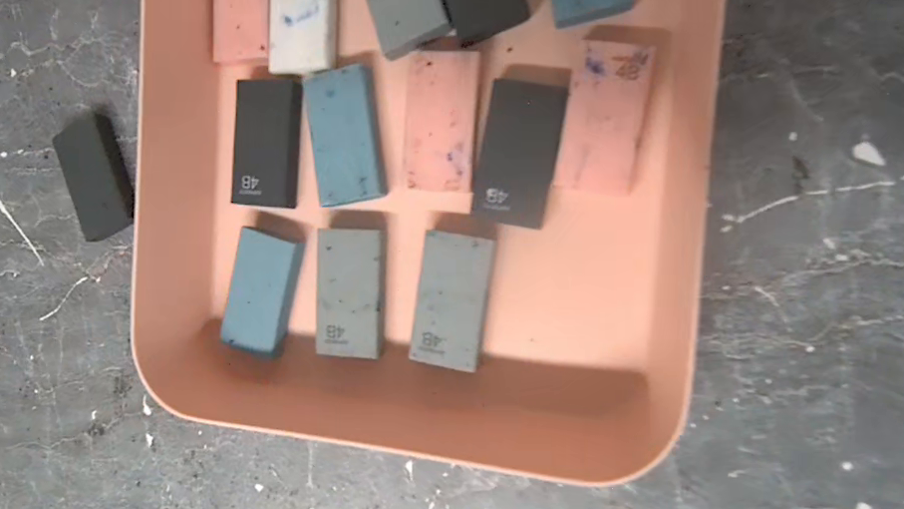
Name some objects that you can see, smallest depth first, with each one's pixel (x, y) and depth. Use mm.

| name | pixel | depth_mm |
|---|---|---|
| pink eraser | [609, 96] | 221 |
| black eraser | [520, 145] | 230 |
| pink eraser | [442, 93] | 235 |
| gray eraser | [452, 294] | 241 |
| blue eraser | [340, 104] | 248 |
| gray eraser | [351, 262] | 252 |
| black eraser | [267, 123] | 259 |
| blue eraser | [266, 269] | 262 |
| black eraser | [88, 152] | 287 |

